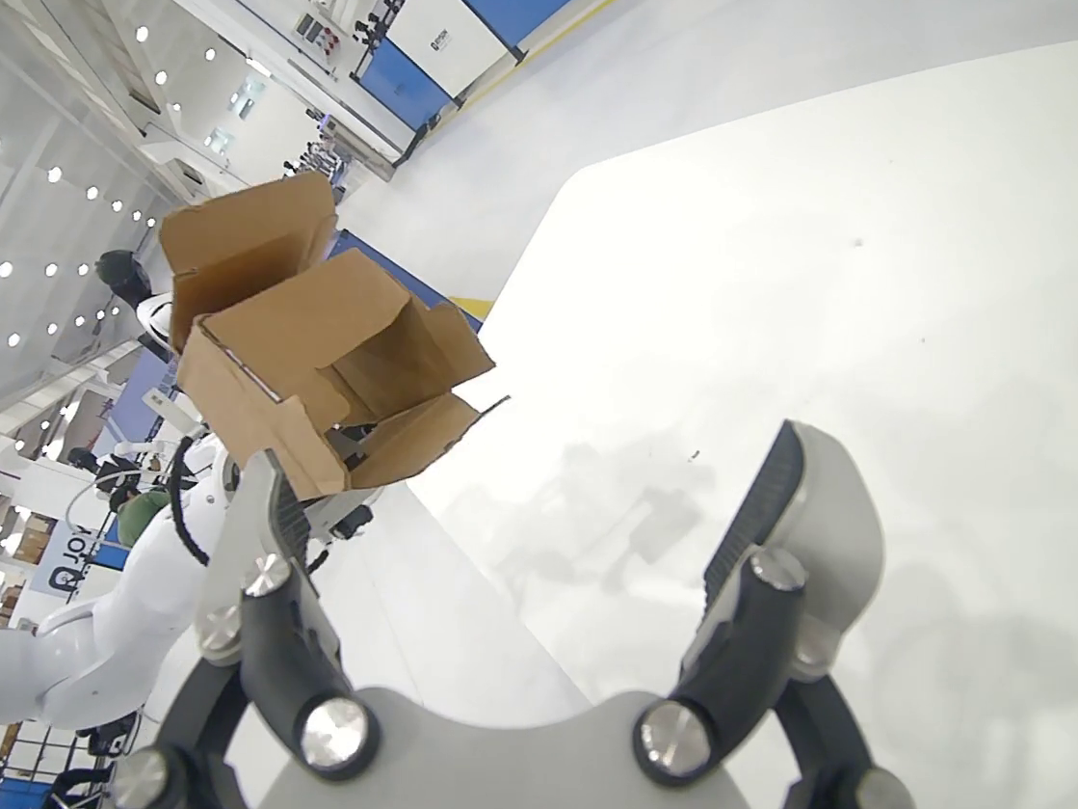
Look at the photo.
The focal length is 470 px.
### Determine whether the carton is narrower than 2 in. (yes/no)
no

